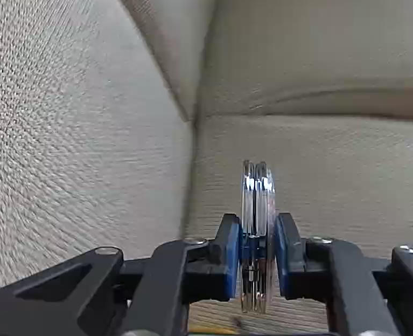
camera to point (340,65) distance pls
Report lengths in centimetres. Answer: 33.0 cm.
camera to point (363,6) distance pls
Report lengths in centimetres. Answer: 36.5 cm.
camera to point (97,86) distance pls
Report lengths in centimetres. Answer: 21.3 cm.
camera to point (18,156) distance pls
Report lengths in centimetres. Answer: 15.2 cm.
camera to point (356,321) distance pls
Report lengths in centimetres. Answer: 6.5 cm.
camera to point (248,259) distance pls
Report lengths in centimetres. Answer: 13.0 cm.
